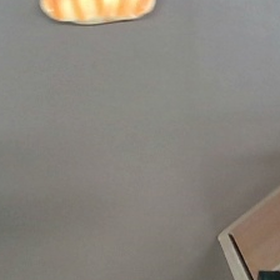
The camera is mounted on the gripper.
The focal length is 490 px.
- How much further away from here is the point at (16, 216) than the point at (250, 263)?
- Depth-wise, the point at (16, 216) exceeds the point at (250, 263) by 12.4 cm.
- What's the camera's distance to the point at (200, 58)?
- The estimated depth of the point at (200, 58) from the camera is 61.3 cm.
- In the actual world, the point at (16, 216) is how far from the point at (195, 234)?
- The segment joining the point at (16, 216) and the point at (195, 234) has a length of 23.7 cm.
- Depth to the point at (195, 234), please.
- The estimated depth of the point at (195, 234) from the camera is 65.4 cm.
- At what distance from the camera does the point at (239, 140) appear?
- The depth of the point at (239, 140) is 63.1 cm.
